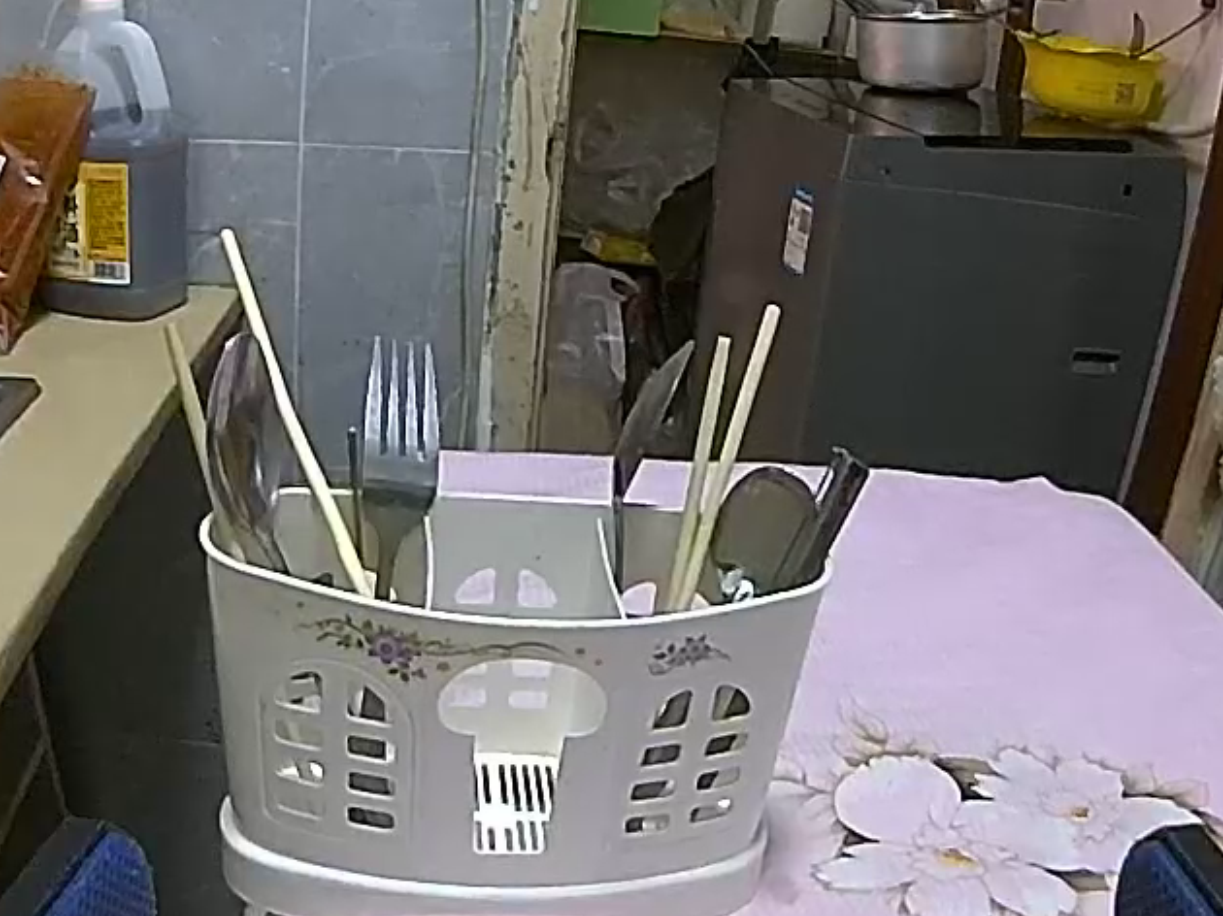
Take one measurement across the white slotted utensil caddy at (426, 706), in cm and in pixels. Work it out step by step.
Physical size ≈ 17.3 cm
Edges: (222, 704), (786, 711)
Size in pixels = √((786 − 222)² + (711 − 704)²) = 564 px
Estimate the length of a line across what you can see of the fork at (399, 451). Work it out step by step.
Physical size ≈ 7.1 cm
Edges: (399, 344), (399, 556)
Size in pixels = 556 − 344 = 212 px
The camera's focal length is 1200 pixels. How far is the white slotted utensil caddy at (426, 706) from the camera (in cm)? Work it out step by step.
Depth = focal length × physical size ÷ size in pixels = 1200 × 17.3 ÷ 564 = 36.8 cm
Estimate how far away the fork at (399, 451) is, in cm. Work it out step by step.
Depth = focal length × physical size ÷ size in pixels = 1200 × 7.1 ÷ 212 = 40.2 cm
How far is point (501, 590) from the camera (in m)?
0.394
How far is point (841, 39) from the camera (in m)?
2.037
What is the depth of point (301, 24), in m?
0.850
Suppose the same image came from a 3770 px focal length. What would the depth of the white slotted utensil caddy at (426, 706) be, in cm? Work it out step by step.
Depth = focal length × physical size ÷ size in pixels = 3770 × 17.3 ÷ 564 = 115.6 cm
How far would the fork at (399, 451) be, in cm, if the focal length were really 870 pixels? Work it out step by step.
Depth = focal length × physical size ÷ size in pixels = 870 × 7.1 ÷ 212 = 29.1 cm
